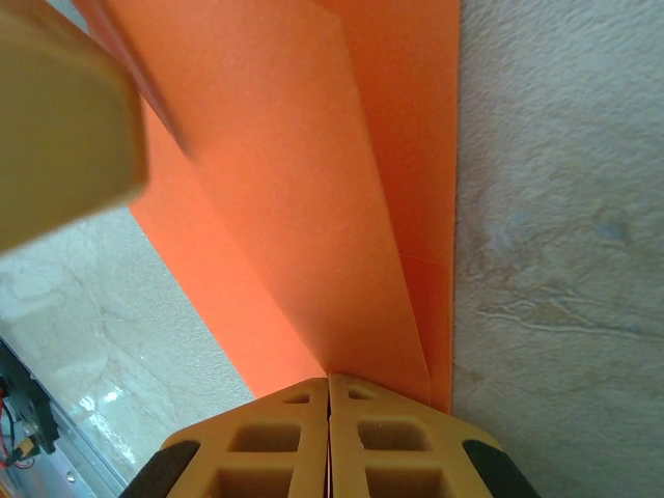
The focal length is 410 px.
The camera is separated from the point at (330, 331) by 0.083 meters.
Between the point at (439, 402) and the point at (469, 185), the distance is 0.041 meters.
The z-distance from the camera to the point at (439, 402) is 0.075 meters.
Measured point to point, the point at (332, 375) and the point at (377, 156) are 0.052 meters apart.
The distance separating the point at (330, 331) and the point at (376, 237) is roughly 0.025 meters.
From the viewpoint of this photo, the point at (376, 237) is 0.068 meters away.
Along the camera's viewing axis, the point at (377, 156) is 0.063 meters out.
